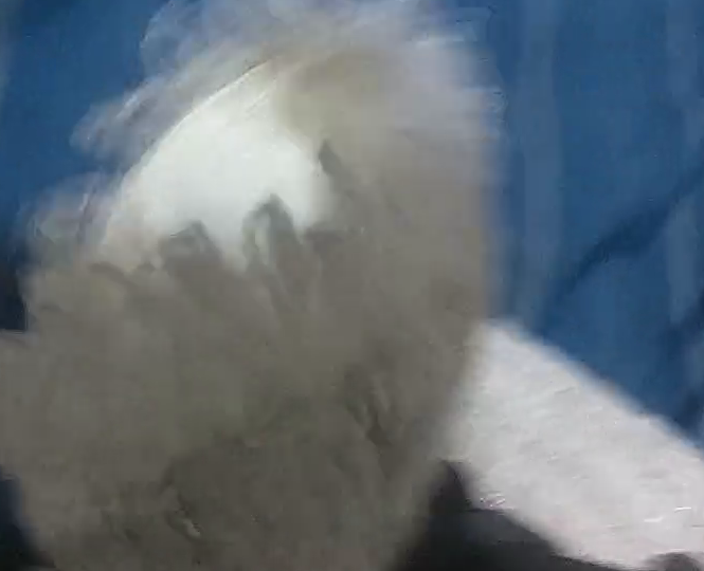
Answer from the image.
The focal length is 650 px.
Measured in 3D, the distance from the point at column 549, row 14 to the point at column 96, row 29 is 10 cm.
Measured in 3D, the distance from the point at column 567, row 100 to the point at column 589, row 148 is 1 cm.
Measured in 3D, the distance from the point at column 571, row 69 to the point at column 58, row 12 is 11 cm.
